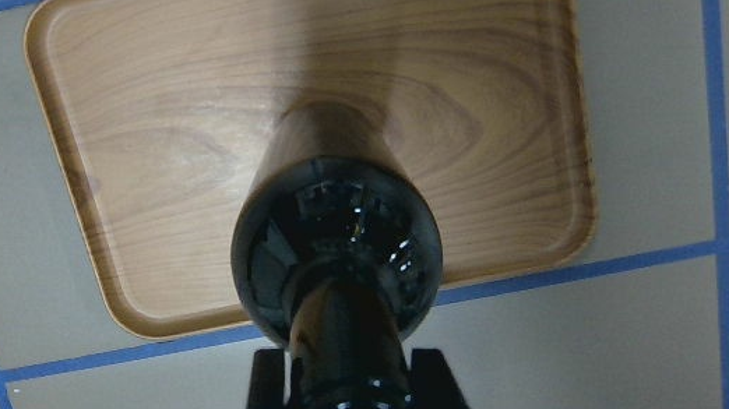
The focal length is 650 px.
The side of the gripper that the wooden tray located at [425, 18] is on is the right.
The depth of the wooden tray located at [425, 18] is 0.370 m.
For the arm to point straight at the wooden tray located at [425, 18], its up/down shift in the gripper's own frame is 0.114 m up.
